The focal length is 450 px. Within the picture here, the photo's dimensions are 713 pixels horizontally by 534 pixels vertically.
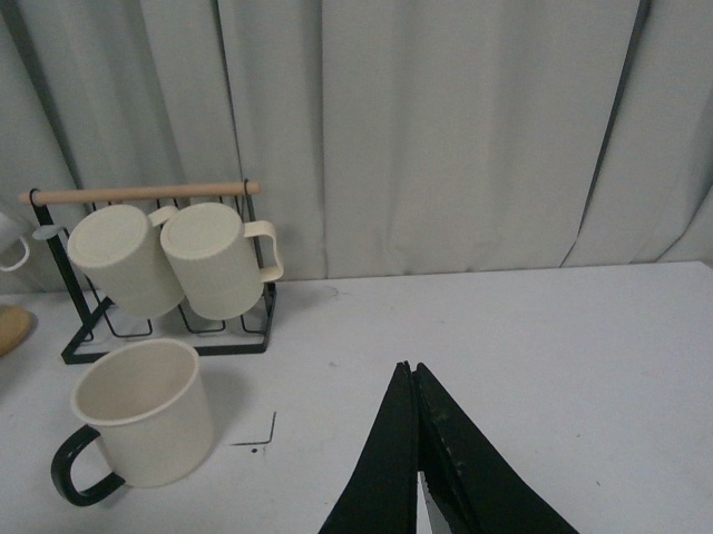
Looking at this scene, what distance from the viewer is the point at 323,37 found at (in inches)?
16.98

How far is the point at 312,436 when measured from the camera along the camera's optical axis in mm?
396

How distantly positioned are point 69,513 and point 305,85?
437mm

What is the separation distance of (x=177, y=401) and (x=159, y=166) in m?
0.30

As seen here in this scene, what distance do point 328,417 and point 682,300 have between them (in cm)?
48.1

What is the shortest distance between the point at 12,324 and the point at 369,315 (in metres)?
0.43

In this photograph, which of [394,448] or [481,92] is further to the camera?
[481,92]

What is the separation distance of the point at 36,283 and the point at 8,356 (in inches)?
5.37

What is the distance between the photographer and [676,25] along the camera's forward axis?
43.5 centimetres

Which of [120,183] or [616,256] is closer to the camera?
[120,183]

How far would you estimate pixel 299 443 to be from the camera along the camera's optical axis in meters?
0.39

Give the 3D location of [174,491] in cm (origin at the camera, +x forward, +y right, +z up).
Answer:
(35.3, -14.7, -17.6)

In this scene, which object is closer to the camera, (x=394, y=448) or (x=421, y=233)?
(x=394, y=448)

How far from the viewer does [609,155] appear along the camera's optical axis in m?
0.52

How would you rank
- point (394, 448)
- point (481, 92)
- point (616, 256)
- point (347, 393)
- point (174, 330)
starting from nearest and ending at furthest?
point (394, 448)
point (347, 393)
point (481, 92)
point (174, 330)
point (616, 256)

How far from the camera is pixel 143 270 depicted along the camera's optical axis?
1.338ft

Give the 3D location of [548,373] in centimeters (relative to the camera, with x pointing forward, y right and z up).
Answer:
(46.2, 20.0, -10.6)

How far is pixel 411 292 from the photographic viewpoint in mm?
592

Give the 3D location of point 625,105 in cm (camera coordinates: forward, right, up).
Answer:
(48.2, 29.5, 18.4)

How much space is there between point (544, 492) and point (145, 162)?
513mm

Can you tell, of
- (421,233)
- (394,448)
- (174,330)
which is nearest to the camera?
(394,448)

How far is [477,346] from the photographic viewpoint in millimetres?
499

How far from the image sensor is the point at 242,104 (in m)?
0.46
